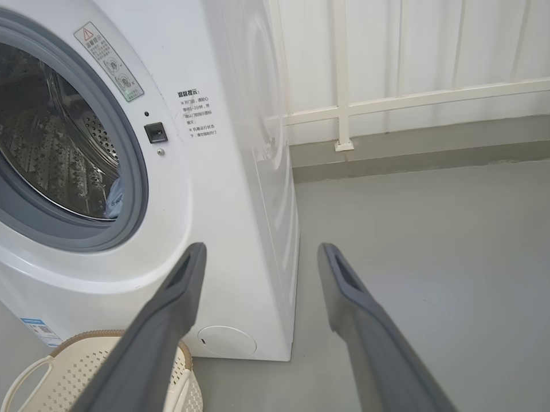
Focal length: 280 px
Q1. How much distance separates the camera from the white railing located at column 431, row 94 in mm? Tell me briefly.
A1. Around 1022 millimeters.

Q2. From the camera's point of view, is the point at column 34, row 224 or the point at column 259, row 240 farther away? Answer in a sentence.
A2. I'd go with the point at column 34, row 224.

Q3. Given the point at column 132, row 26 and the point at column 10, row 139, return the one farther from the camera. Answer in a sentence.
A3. The point at column 10, row 139 lies farther out.

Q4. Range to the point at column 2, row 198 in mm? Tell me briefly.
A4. 403 millimeters.

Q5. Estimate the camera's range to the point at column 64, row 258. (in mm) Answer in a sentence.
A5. It's roughly 444 millimeters from the lens.

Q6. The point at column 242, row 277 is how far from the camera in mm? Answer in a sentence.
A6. That's 391 millimeters.

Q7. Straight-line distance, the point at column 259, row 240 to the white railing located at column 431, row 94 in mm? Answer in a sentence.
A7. It's about 980 millimeters.

